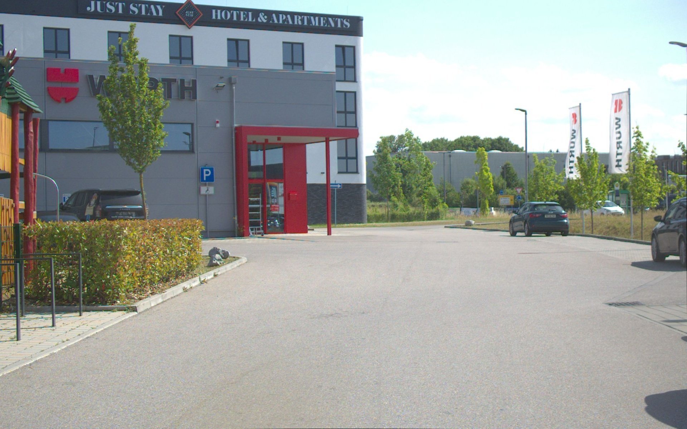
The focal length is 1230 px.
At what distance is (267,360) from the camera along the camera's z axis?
37.0ft

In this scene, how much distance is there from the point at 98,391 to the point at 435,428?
9.38 feet

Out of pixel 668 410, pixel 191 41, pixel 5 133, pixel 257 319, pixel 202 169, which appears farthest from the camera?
pixel 191 41

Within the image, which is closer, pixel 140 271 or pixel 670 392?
pixel 670 392

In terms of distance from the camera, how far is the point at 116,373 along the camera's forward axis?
10409 mm

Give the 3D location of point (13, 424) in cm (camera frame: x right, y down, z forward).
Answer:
(-214, 140, 802)

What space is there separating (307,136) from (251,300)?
107 feet

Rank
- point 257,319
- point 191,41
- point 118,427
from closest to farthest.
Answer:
point 118,427 → point 257,319 → point 191,41

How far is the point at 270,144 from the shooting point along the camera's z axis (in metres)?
53.7

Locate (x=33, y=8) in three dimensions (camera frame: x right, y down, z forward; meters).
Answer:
(-18.71, -12.19, 74.53)

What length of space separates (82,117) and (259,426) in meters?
38.9

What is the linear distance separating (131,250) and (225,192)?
31.7m

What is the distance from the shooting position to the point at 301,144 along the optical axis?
178 ft

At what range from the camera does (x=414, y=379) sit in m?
10.2

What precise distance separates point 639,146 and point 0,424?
53.4 m

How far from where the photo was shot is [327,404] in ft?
29.0

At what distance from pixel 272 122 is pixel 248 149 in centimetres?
157

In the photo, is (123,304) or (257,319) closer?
(257,319)

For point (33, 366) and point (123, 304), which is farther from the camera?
point (123, 304)

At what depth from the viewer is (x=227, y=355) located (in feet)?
38.1

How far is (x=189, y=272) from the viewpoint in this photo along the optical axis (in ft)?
70.6

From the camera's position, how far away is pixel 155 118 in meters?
30.8

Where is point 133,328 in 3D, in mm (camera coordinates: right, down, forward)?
(-2398, 1357, 14132)
